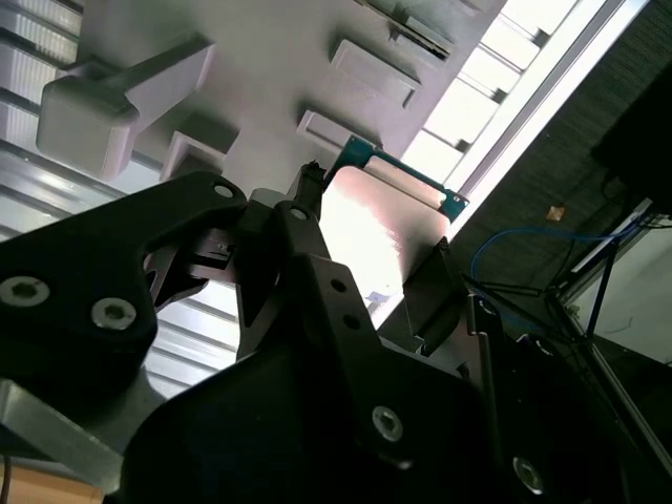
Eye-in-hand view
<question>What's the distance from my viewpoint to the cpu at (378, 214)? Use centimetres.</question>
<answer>14.6 cm</answer>
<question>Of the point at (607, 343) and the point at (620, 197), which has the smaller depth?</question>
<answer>The point at (620, 197)</answer>
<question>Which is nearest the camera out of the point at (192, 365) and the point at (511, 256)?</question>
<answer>The point at (192, 365)</answer>
